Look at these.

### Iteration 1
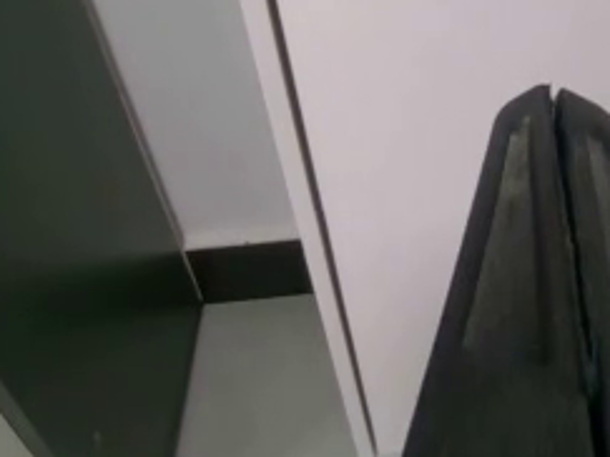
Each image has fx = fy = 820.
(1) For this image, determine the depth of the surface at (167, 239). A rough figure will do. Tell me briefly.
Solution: Maybe 73 cm.
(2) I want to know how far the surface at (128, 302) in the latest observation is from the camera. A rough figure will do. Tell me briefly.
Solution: That's 64 cm.

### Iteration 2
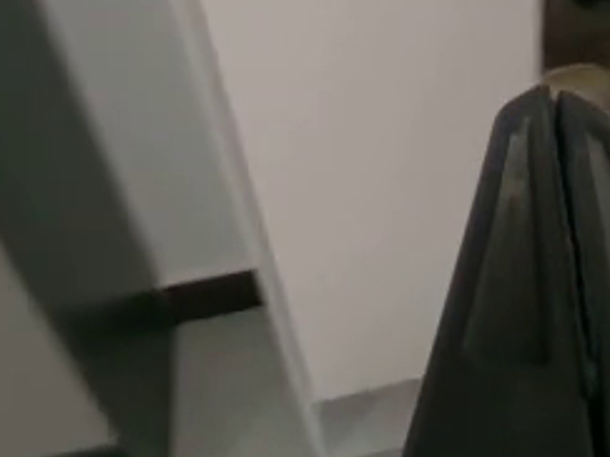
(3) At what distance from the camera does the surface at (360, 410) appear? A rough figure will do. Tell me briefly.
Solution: About 99 cm.
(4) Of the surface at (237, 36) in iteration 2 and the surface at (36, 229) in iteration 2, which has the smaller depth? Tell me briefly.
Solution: That's the surface at (237, 36) in iteration 2.
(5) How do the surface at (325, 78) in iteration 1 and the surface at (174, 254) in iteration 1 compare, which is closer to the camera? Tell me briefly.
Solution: The surface at (325, 78) in iteration 1 is closer to the camera.
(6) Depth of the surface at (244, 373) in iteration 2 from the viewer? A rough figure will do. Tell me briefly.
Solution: It's roughly 108 cm from the lens.
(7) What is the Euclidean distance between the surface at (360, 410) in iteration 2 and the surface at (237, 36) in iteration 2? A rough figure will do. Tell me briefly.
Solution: I get 54 cm.
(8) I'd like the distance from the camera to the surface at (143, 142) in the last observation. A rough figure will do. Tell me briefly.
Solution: 96 cm, roughly.
